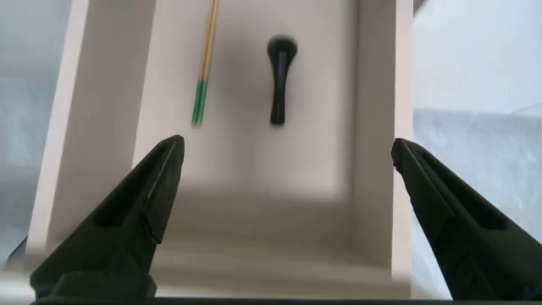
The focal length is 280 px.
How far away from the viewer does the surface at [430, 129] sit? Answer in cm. 77.4 centimetres.
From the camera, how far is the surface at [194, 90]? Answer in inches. 17.6 inches.
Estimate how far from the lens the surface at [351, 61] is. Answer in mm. 426 millimetres.
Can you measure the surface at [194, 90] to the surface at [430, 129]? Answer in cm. 66.1 centimetres.
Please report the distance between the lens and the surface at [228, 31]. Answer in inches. 18.1 inches.
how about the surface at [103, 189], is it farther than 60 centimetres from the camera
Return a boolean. False
